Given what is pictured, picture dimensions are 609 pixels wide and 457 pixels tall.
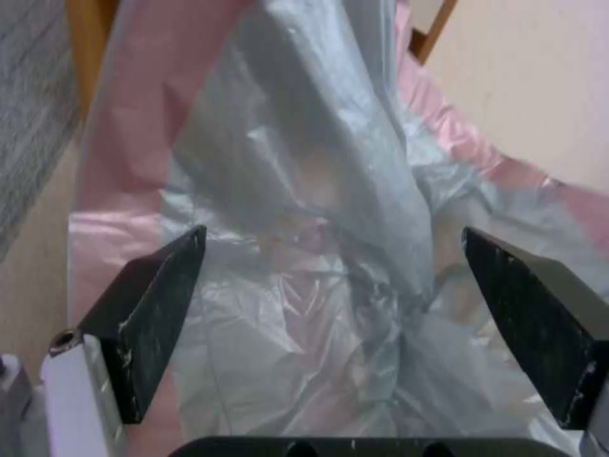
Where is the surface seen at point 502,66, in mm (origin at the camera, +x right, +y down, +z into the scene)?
(480, -295, 750)

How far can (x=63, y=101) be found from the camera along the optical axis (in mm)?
461

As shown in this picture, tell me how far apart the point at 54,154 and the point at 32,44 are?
18.8 centimetres

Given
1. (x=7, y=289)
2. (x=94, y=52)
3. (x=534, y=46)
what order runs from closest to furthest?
1. (x=7, y=289)
2. (x=94, y=52)
3. (x=534, y=46)

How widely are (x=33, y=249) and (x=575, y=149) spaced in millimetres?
1252

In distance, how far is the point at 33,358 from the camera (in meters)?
0.310

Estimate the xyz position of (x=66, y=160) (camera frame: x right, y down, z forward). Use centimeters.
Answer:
(-32.7, -6.9, 42.0)

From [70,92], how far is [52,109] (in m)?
0.038

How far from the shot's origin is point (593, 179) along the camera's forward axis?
976 mm

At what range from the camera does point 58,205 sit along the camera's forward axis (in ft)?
1.274

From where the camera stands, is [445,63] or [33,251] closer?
[33,251]

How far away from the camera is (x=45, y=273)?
13.70 inches

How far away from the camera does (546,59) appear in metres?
0.741

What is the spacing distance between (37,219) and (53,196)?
3.0 centimetres

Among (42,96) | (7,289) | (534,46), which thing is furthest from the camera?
(534,46)

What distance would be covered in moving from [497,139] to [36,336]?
103.3cm

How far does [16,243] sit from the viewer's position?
351 millimetres

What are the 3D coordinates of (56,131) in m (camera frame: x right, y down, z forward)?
(-0.353, -0.102, 0.434)

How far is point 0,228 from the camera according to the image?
35.2 centimetres

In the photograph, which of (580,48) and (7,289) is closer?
(7,289)

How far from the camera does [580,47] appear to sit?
72.6 centimetres

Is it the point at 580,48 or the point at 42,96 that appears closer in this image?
the point at 42,96

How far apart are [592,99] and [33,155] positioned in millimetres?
1195
